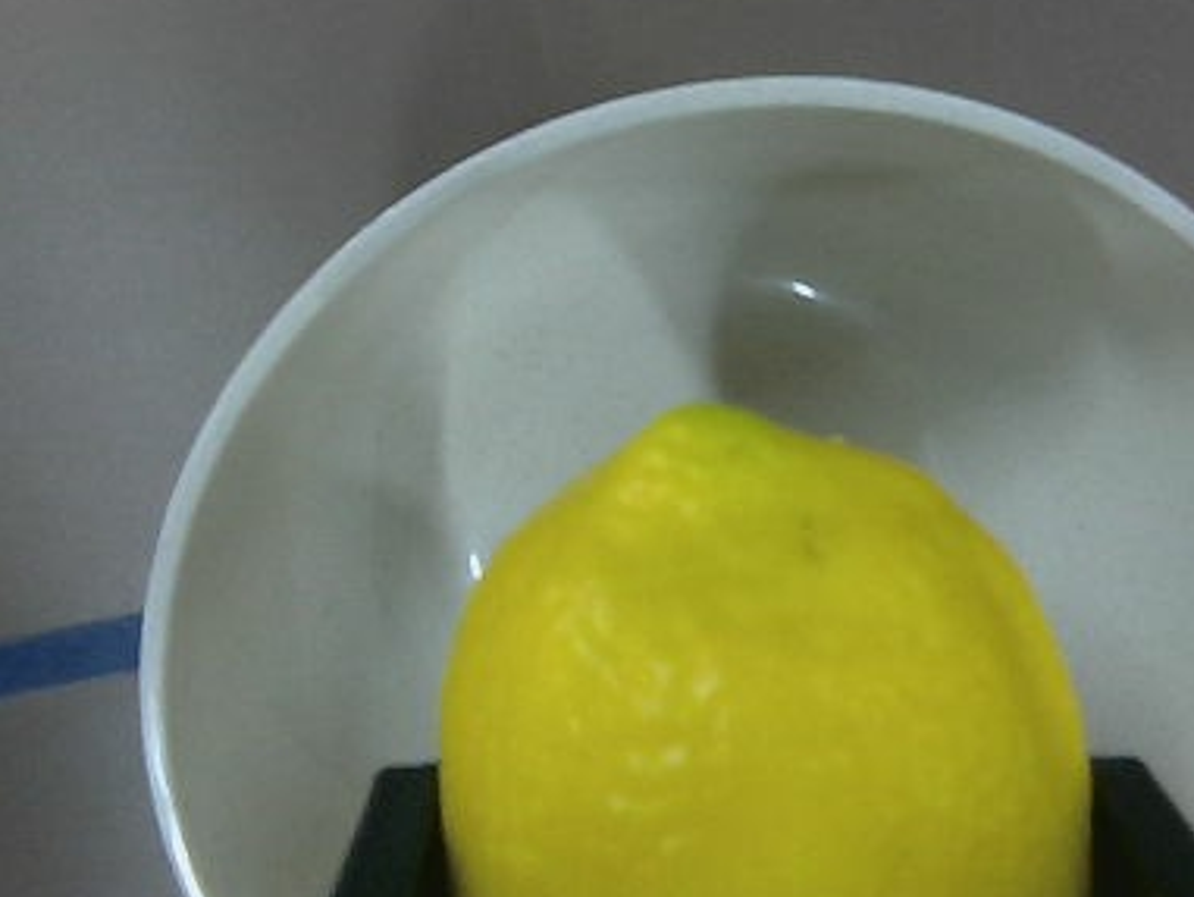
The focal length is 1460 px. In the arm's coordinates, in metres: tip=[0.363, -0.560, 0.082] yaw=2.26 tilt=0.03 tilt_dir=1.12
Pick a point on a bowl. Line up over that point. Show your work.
Bowl: at (904, 271)
Spot straight below the gripper: (756, 829)
Error right in the image ≈ 0.031 m
Error up in the image ≈ 0.051 m
Image right, in the arm's axes = (cos(yaw), sin(yaw)) = (cos(2.26), sin(2.26)) = (-0.636, 0.772)
Image up, in the arm's axes = (-sin(yaw), cos(yaw)) = (-0.772, -0.636)
Move = error right × image right + error up × image up = 0.031 × (-0.636, 0.772) + 0.051 × (-0.772, -0.636) = (-0.059, -0.009) m
Goal = tip + move = (0.363, -0.560) + (-0.059, -0.009) = (0.304, -0.569) m
Length of the move = √((-0.059)² + (-0.009)²) = 0.060 m
Lined up before moving (within 0.02 m)? 0.060 ≥ 0.02, so no
